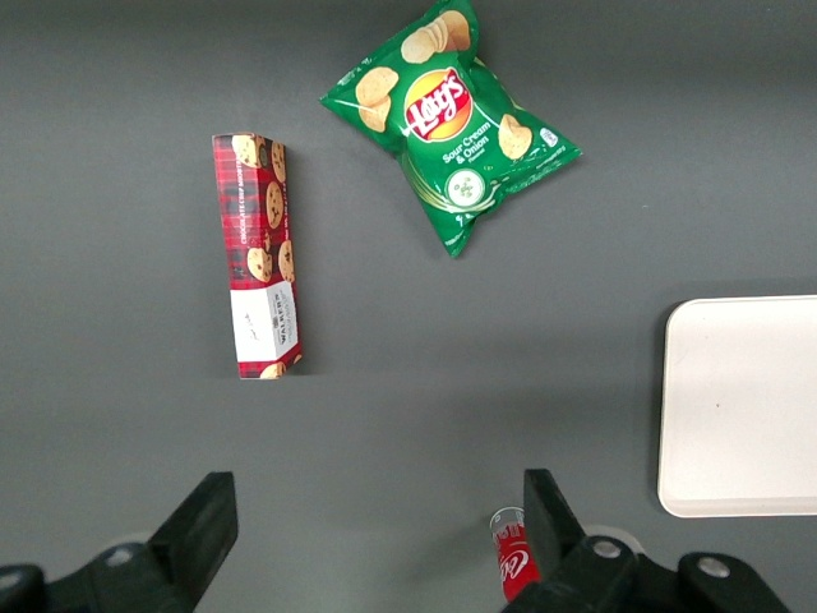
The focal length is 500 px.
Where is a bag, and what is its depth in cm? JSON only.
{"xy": [446, 113], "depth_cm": 44.8}
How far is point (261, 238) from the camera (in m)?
0.472
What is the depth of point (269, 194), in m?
0.487
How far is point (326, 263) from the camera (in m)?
0.554
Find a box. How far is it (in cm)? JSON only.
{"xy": [258, 258], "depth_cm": 47.0}
